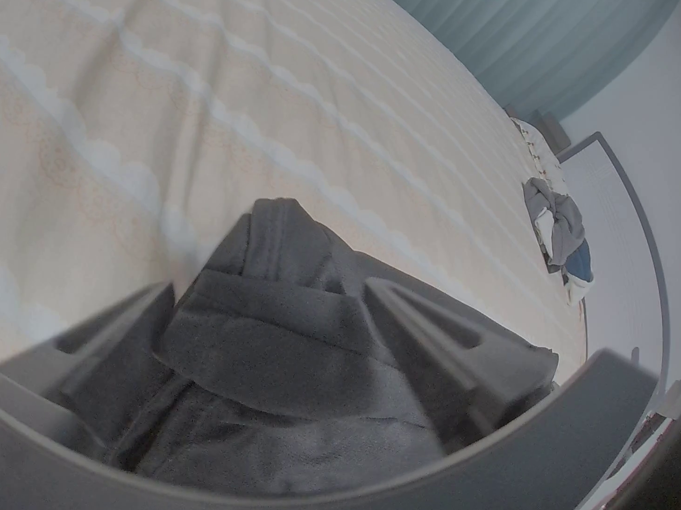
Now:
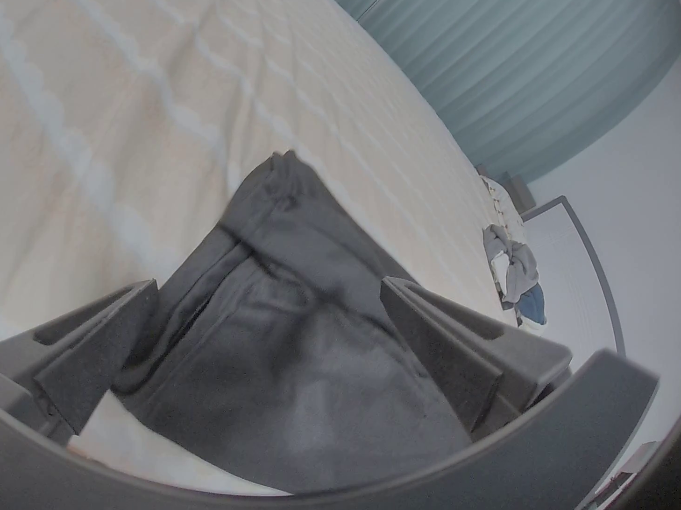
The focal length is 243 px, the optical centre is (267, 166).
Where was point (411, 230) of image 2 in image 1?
[443, 221]
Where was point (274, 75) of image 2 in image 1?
[238, 56]
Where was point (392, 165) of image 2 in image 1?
[413, 137]
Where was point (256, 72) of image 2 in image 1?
[209, 59]
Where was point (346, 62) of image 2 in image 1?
[342, 16]
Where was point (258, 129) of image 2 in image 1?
[211, 143]
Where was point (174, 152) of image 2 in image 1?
[87, 216]
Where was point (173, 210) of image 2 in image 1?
[92, 300]
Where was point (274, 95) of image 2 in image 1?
[237, 85]
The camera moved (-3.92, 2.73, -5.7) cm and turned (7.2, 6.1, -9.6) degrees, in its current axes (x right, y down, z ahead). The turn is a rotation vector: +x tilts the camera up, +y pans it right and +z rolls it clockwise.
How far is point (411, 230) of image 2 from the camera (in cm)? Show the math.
Same point in image 1: (443, 221)
Lens distortion: too large to triangulate
Depth ≈ 26.9 cm
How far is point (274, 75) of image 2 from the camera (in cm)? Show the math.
Same point in image 1: (238, 56)
Lens distortion: small
Corrected for the turn = (238, 56) rotated by (-7.2, -6.1, 9.6) degrees = (229, 84)
Shift in x = 229 - 274 = -45 px
Pixels from centre = 229 - 267 = -38 px
Depth = (focal length · move right - pixels from centre · move ahead) / shift = (243 · (-3.92) - (-38) · (-5.7)) / (-45) = (-952.56 - 216.6) / (-45) = -1169.16 / (-45) = 26.0 cm
